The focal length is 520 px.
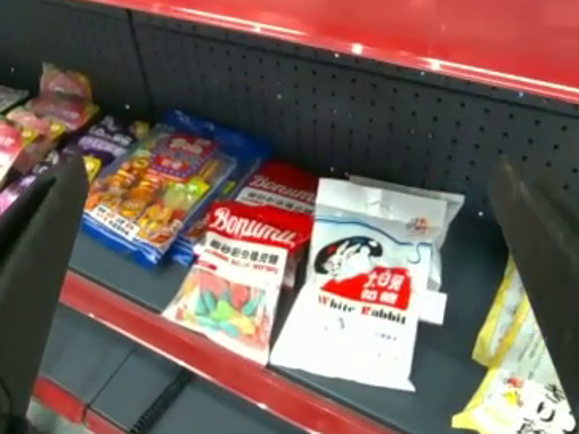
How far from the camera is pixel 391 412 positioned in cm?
50.5

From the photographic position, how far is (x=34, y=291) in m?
0.095

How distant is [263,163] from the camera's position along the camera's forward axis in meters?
0.745

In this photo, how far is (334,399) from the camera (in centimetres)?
51.6

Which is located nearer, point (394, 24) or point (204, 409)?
point (394, 24)

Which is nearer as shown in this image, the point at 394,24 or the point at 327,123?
the point at 394,24

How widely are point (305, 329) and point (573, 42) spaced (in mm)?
406

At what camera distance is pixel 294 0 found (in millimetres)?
217

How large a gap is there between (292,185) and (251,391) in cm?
26.9

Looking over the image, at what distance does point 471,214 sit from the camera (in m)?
0.681

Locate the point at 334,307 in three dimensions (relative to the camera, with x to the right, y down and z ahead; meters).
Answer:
(0.044, 0.092, 0.543)

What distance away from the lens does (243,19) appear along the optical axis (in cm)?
22.9

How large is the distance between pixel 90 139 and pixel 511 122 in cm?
57.3

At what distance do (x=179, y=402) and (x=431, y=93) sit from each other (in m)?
0.677

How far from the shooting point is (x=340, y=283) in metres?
0.554

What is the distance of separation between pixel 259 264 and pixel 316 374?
0.129 m

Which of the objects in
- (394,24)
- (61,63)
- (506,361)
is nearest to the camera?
(394,24)

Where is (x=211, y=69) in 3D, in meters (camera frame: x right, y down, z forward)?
(-0.107, -0.202, 0.702)

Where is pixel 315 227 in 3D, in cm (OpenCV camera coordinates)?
(2.8, 1.2, 59.7)

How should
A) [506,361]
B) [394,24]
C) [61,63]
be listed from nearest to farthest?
[394,24] < [506,361] < [61,63]

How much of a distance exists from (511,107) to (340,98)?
0.191 m

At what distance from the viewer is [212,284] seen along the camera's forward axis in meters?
0.577

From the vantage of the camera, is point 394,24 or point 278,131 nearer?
point 394,24
